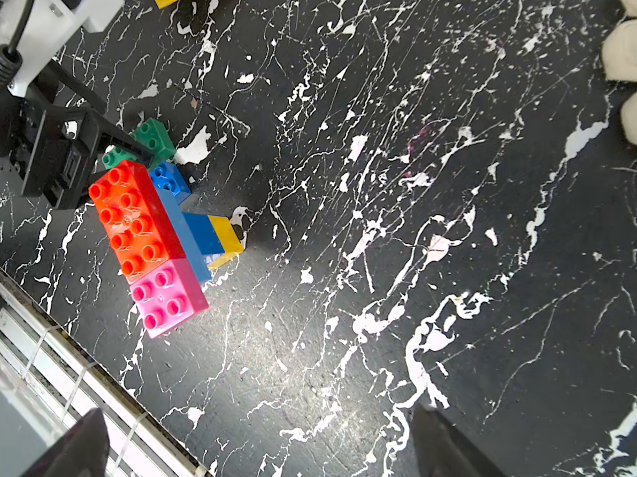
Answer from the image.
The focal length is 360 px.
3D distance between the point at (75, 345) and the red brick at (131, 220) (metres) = 0.245
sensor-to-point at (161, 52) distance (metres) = 0.322
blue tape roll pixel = Not in frame.
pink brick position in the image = (167, 300)
